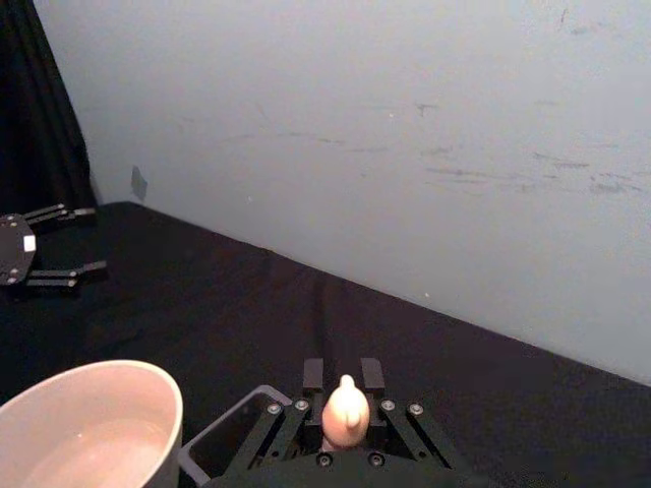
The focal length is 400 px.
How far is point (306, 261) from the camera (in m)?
0.568
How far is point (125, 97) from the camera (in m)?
0.705
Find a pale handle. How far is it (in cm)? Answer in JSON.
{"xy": [346, 412], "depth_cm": 12.9}
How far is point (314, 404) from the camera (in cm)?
13.9
